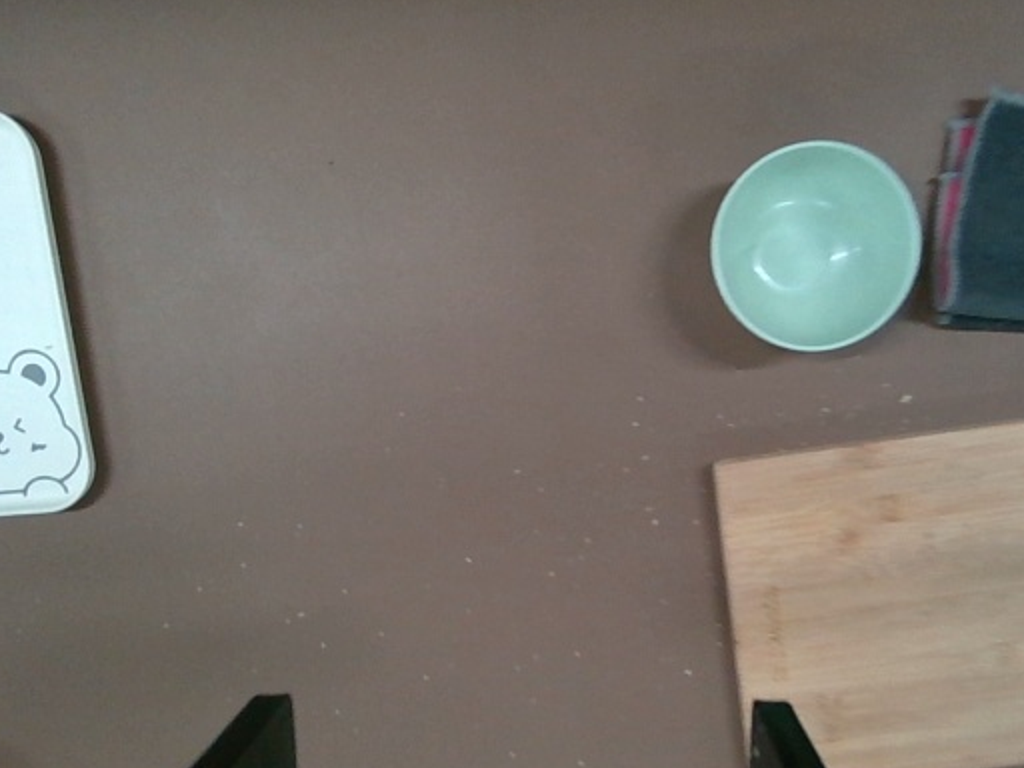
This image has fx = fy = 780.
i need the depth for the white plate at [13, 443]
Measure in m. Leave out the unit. 0.532
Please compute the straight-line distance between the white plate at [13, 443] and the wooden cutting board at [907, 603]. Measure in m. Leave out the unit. 0.622
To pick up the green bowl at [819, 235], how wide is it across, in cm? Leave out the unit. 12.0
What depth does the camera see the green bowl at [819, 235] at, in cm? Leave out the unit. 48.6
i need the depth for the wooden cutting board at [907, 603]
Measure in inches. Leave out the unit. 20.3
